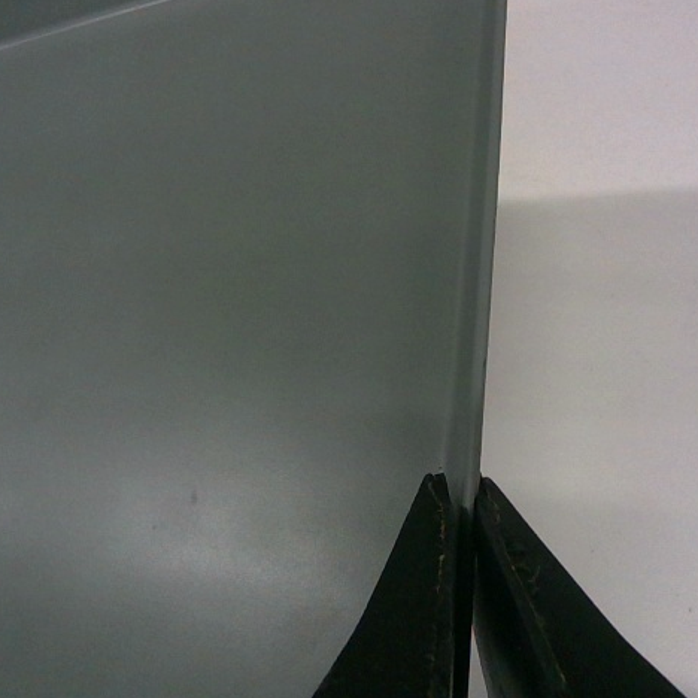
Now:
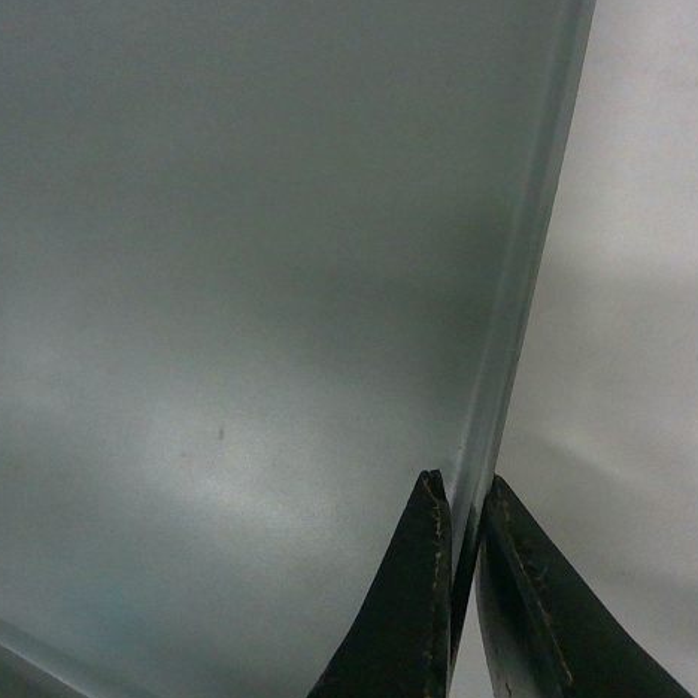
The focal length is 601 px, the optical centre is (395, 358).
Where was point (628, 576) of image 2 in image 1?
[506, 377]
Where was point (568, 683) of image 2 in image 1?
on the gripper
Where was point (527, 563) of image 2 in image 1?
on the gripper
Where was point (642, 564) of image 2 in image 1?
[511, 369]
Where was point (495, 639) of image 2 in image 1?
on the gripper
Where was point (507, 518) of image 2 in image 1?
on the gripper
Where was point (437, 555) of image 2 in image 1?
on the gripper
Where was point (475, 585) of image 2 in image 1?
on the gripper
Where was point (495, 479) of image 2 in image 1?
on the gripper
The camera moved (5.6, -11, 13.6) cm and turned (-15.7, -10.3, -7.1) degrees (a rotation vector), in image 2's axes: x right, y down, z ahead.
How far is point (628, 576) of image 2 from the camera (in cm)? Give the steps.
Match in image 1: (506, 377)
Lens distortion: small
With the camera's turn undone = (506, 377) rotated by (15.7, 10.3, 7.1) degrees = (635, 228)
Shift in y = 228 - 576 = -348 px
Pixels from centre = 228 - 358 = -130 px
Depth = (focal length * move down - pixels from centre * move ahead) / shift = (601 * (-11) - (-130) * 13.6) / (-348) = (-6611 - (-1768)) / (-348) = -4843 / (-348) = 13.9 cm
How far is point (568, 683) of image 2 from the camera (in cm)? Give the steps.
Match in image 1: it moves with the camera, so can't triangulate
Depth ≈ 6.1 cm
